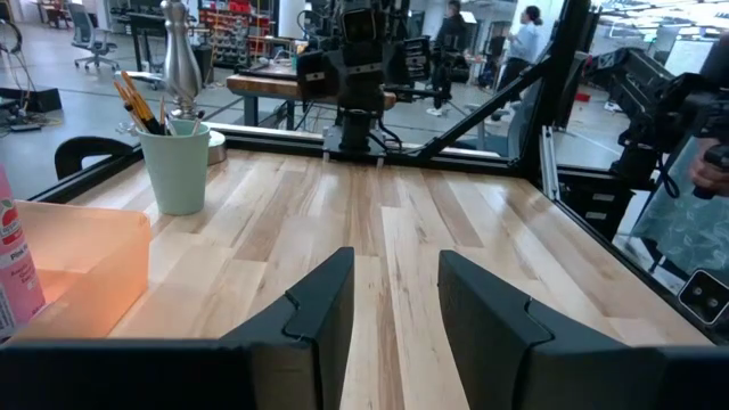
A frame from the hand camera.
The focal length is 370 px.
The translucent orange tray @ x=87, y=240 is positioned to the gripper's left.
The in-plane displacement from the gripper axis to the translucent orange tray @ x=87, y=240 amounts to 10.8 in to the left and 3.5 in down.
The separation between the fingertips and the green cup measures 16.2 in.
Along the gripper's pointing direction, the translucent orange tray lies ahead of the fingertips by 8.5 in.
